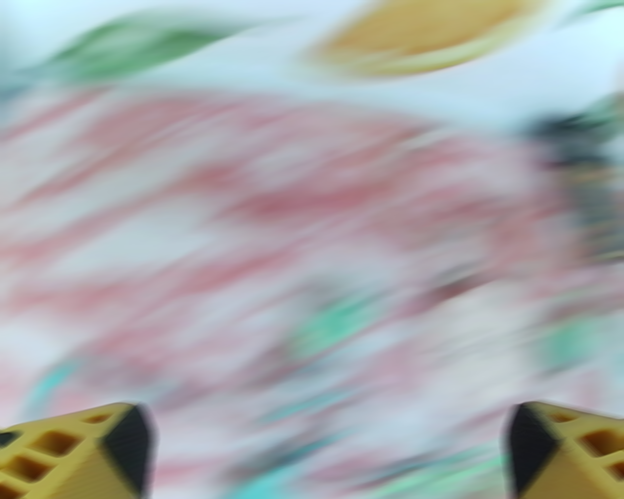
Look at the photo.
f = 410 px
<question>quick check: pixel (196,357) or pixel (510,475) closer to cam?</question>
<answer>pixel (510,475)</answer>
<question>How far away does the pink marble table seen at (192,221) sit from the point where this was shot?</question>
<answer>0.341 m</answer>
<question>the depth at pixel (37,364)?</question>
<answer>0.270 m</answer>
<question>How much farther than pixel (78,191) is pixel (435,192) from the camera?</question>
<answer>0.056 m</answer>
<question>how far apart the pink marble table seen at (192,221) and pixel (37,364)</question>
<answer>0.190 m</answer>
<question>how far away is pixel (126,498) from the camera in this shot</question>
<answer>0.076 m</answer>
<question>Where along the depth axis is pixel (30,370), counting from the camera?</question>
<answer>0.267 m</answer>
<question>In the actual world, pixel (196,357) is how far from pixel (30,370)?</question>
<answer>0.153 m</answer>
